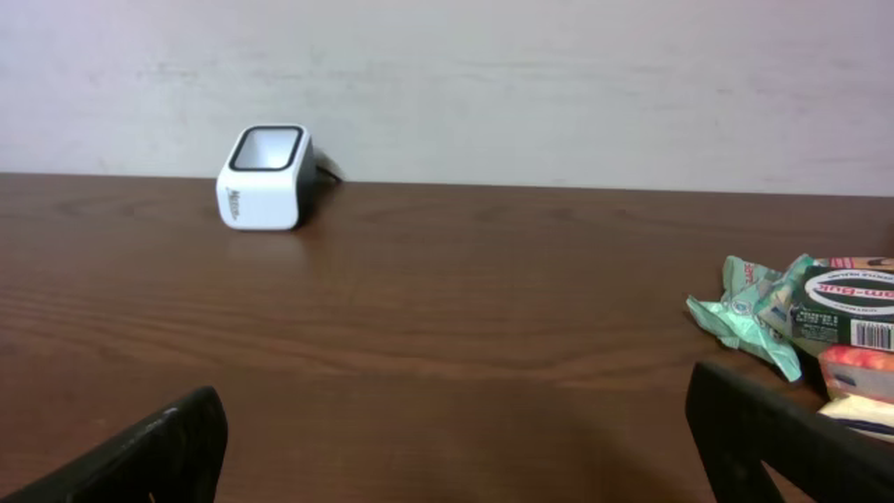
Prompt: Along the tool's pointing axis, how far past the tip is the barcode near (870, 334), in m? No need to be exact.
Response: 0.16 metres

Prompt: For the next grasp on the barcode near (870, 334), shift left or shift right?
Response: right

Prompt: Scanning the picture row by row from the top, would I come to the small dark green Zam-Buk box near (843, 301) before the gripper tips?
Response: yep

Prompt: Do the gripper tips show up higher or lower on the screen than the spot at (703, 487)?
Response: higher

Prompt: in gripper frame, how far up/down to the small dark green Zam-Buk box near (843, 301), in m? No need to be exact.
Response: down by 0.08 metres

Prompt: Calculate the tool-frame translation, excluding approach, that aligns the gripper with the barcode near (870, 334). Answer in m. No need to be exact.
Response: right by 0.26 metres, down by 0.09 metres

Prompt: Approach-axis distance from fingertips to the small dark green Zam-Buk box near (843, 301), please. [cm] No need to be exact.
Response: 18 centimetres

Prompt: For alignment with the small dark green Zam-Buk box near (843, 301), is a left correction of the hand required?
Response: nope

